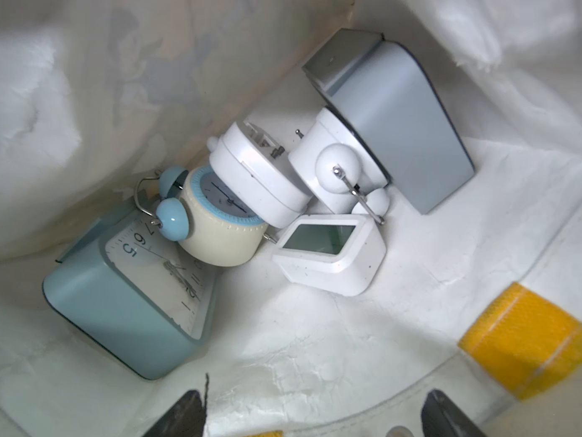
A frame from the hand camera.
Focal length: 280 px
Which of the blue square alarm clock at pixel column 123, row 301 or the white digital alarm clock at pixel column 328, row 258 could be slid right, as the camera sees it, without getting any closer to the other?

The white digital alarm clock

If the arm must approach the white round clock at pixel column 260, row 174 from the side without crossing over the blue square alarm clock at pixel column 123, row 301 in the image, should it come from the left or right?

Right

Measuring x from the photo's centre, increasing to the right, is the grey wedge-shaped case at pixel column 396, row 130's horizontal error negative or positive?

Positive

Which way should a wrist camera swing, right or left, to re-center its view from the cream twin-bell alarm clock at pixel column 216, row 232 to the white twin-bell clock at pixel column 333, row 174?

Right

Would shoving the grey wedge-shaped case at pixel column 396, row 130 rightward bring it closer to the middle of the picture?

No

Suppose a pointer is wrongly resting on the white twin-bell clock at pixel column 333, row 174 instead of the cream twin-bell alarm clock at pixel column 216, row 232. To fix it, should it slide left or right in the picture?

Left

